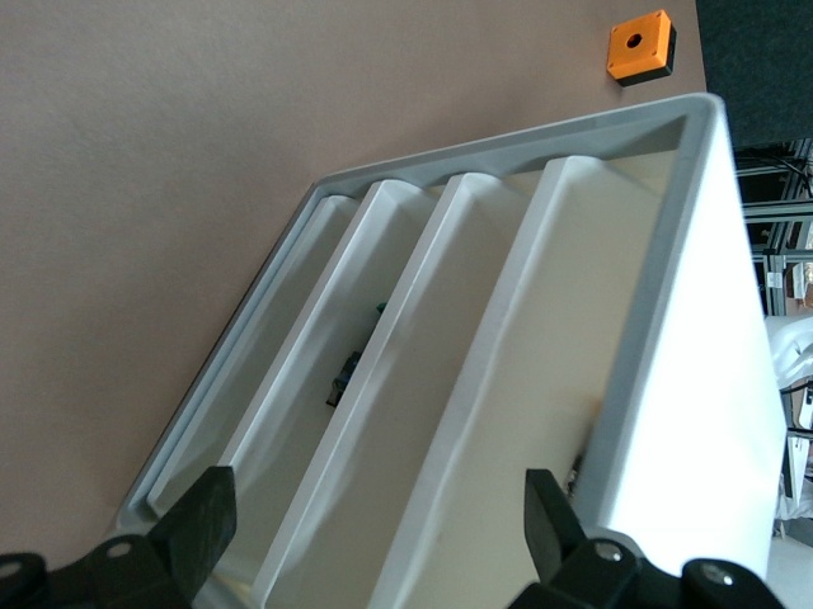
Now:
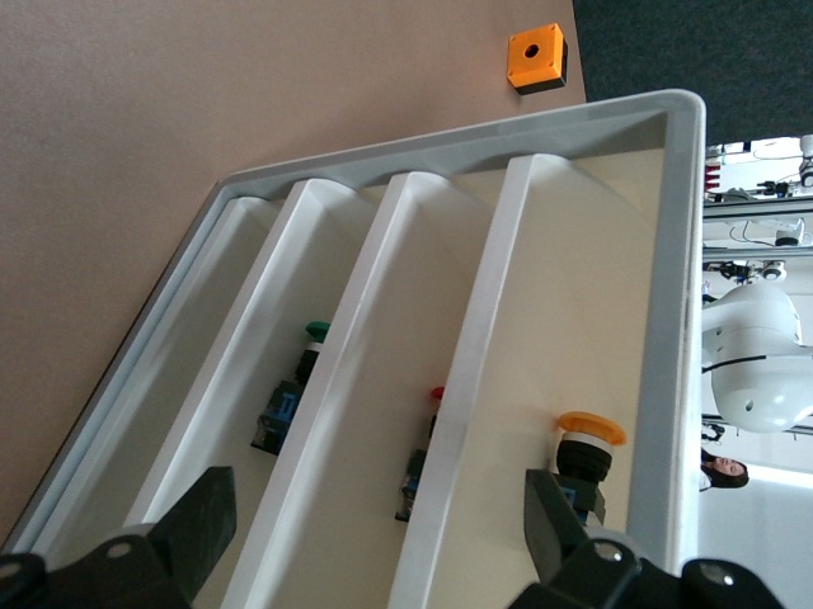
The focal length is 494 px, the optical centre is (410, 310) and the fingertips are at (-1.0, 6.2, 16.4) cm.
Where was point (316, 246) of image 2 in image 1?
[391, 235]
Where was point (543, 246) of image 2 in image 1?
[576, 240]
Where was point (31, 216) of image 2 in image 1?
[172, 213]
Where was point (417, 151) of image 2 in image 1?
[472, 154]
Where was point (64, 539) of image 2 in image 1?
[177, 474]
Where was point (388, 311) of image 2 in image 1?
[437, 297]
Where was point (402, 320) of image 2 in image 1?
[450, 306]
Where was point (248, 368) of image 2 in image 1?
[324, 342]
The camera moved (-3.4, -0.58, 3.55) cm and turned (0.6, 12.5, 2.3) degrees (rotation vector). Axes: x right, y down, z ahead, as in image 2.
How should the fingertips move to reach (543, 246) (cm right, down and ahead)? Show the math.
In image 1: (576, 240)
Lens distortion: small
Without the rotation = (576, 240) rotated by (-0.6, -12.5, -2.3) degrees = (460, 244)
Shift in x = 460 - 543 = -83 px
Pixels from centre = 460 - 410 = 50 px
Depth = (focal length * move right - pixels from centre * move ahead) / shift = (494 * (-3.4) - 50 * 3.55) / (-83) = (-1679.6 - 177.5) / (-83) = -1857.1 / (-83) = 22.4 cm
Right of the camera = (x - centre x) * depth / focal length = (543 - 410) * 22.4 / 494 = 6.0 cm
Down from the camera = (y - centre y) * depth / focal length = (246 - 310) * 22.4 / 494 = -2.9 cm
From the fingertips = (right, down, depth) - fingertips = (6.0, -2.9, 22.4) - (-1.0, 6.2, 16.4) = (7.0, -9.1, 6.0) cm
Is that point where the fingertips would close? no
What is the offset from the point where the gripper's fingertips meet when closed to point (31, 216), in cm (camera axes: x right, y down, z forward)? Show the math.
In image 1: (172, 213)
Lens distortion: small, but the parallax is too slight for a reliable depth
Depth by eye ≈ 24.5 cm
Right of the camera ≈ -19.0 cm
Down from the camera ≈ -4.7 cm
From the fingertips = (right, down, depth) - fingertips = (-19.0, -4.7, 24.5) - (-1.0, 6.2, 16.4) = (-18.0, -10.9, 8.1) cm
Is that point where the fingertips would close? no
